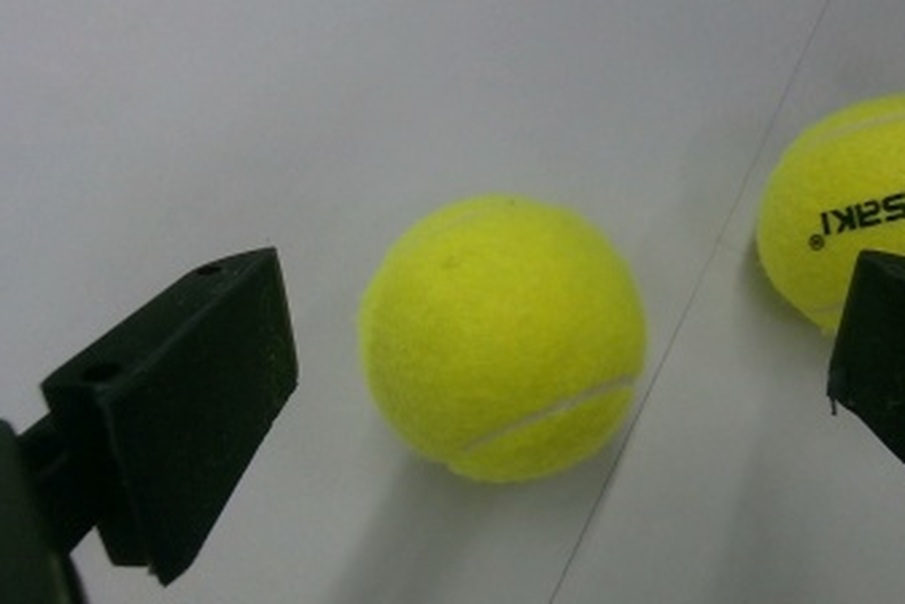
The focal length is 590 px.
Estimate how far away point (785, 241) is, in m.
0.158
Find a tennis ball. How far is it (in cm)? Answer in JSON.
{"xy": [502, 314], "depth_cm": 11.0}
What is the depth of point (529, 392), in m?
0.112
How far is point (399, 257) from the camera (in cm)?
12.4
